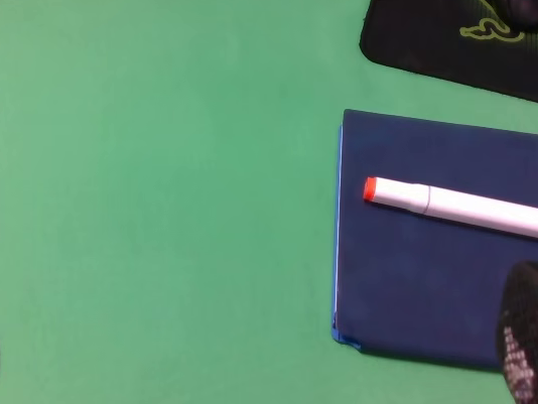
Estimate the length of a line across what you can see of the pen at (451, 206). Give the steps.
Physical span ≈ 1.7 cm
Edges: (449, 219), (455, 192)
Apparent span = √((455 - 449)² + (219 - 192)²) = 28 px
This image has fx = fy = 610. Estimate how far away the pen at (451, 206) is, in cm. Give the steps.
Depth = focal length × physical span / apparent span = 610 × 1.7 / 28 = 37.0 cm
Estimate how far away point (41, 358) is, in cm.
34.4
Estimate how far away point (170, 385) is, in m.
0.338
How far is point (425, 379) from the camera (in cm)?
34.5
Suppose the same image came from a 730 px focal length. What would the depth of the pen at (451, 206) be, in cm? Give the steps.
Depth = focal length × physical span / apparent span = 730 × 1.7 / 28 = 44.3 cm
